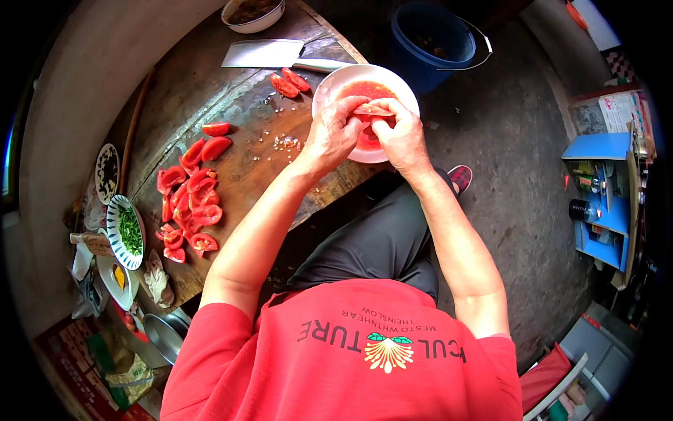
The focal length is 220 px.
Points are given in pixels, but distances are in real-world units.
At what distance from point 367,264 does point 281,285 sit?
168 millimetres

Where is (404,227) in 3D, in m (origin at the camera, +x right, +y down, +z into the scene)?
(0.116, 0.024, 0.342)

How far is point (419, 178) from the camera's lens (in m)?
0.255

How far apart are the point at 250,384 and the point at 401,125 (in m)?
0.323

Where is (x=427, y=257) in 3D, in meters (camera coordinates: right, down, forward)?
(0.181, 0.087, 0.386)

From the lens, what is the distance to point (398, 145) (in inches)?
9.78

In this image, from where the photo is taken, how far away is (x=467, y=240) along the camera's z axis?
0.783 feet

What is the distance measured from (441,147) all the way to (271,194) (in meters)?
0.932

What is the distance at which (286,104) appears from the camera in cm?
36.0

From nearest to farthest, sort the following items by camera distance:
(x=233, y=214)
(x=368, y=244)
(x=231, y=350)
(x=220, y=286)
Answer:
(x=231, y=350)
(x=220, y=286)
(x=368, y=244)
(x=233, y=214)

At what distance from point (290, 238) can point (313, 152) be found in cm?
81.2

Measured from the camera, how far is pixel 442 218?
252mm

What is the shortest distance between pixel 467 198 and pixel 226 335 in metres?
1.122

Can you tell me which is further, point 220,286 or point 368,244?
point 368,244

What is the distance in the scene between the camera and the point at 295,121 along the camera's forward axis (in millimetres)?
368

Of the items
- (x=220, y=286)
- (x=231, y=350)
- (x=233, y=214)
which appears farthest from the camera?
(x=233, y=214)

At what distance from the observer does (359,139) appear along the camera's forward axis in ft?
1.168

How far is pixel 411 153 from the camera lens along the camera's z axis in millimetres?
248

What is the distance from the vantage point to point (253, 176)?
0.380m

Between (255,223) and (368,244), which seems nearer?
(255,223)

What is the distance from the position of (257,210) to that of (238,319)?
0.136 meters

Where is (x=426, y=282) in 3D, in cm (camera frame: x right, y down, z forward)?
(17.9, 13.5, 37.5)

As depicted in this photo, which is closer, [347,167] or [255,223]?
[255,223]
